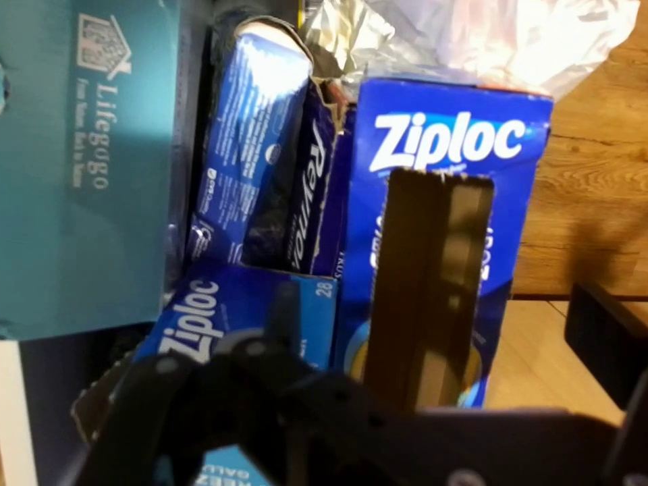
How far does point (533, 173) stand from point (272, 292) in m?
0.163

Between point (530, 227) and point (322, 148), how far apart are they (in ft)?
2.924

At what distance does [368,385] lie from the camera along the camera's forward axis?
191mm

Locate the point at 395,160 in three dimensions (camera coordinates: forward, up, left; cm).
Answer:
(15.6, 2.6, -2.3)

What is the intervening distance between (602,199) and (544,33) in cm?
98.4

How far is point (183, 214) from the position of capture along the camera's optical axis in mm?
281

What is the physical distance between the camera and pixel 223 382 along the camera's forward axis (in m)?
0.112

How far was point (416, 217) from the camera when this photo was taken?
16.2cm

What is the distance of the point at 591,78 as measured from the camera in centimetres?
93.1

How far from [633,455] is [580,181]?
3.525ft

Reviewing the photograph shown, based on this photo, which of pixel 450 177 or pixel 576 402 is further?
pixel 576 402

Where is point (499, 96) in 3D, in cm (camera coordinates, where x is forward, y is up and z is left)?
(14.5, 4.4, -5.2)

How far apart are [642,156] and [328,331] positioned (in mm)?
1054

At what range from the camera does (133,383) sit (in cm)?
10.3

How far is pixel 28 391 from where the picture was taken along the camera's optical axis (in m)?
0.264

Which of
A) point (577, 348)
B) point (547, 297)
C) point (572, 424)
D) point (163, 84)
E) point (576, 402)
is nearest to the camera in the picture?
point (572, 424)

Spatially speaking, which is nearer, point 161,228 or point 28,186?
point 28,186

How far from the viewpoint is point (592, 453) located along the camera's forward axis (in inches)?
3.27

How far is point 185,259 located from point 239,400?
0.701ft

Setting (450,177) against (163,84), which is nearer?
(450,177)

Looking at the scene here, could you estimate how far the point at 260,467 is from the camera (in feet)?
0.363

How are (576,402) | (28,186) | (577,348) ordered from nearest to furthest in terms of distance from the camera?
1. (577,348)
2. (28,186)
3. (576,402)

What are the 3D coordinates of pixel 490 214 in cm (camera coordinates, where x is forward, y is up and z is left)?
(16.0, 0.9, -5.4)
